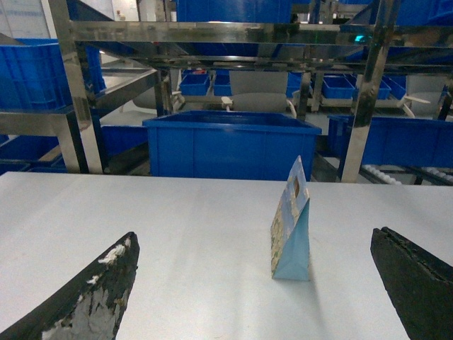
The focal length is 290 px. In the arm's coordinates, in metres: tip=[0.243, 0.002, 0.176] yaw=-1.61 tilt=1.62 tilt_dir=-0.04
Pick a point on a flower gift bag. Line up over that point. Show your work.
Flower gift bag: at (291, 224)
Going straight down, the gripper lands: below the picture
Error right in the picture ≈ 0.073 m
Error up in the picture ≈ 0.241 m
Picture right, in the arm's axes = (cos(yaw), sin(yaw)) = (cos(-1.61), sin(-1.61)) = (-0.039, -0.999)
Picture up, in the arm's axes = (-sin(yaw), cos(yaw)) = (0.999, -0.039)
Move = error right * picture right + error up * picture up = 0.073 * (-0.039, -0.999) + 0.241 * (0.999, -0.039) = (0.238, -0.082) m
Target = tip + move = (0.243, 0.002) + (0.238, -0.082) = (0.481, -0.080) m
Length of the move = sqrt(0.238^2 + (-0.082)^2) = 0.252 m
Lined up to begin with (within 0.02 m)? 0.252 >= 0.02, so no
